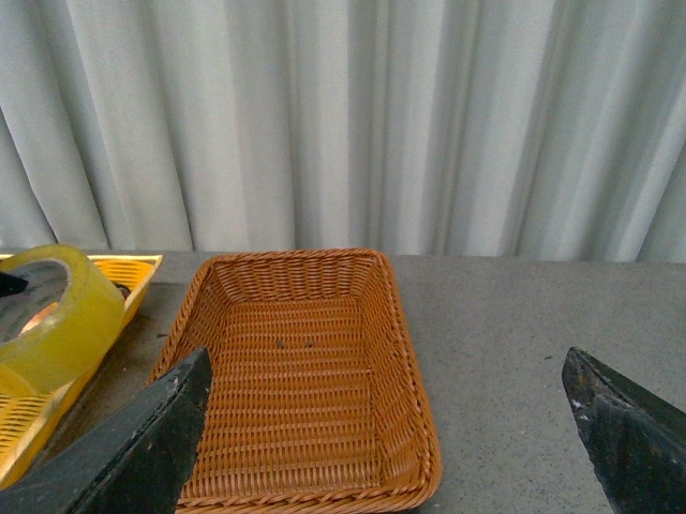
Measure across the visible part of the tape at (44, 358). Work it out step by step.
Actual size ≈ 12.1 cm
Edge pixels: (61, 245), (61, 386)
Size in the image = 386 − 245 = 141 px
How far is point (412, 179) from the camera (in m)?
0.66
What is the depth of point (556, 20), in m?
0.53
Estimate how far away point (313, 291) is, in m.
0.57
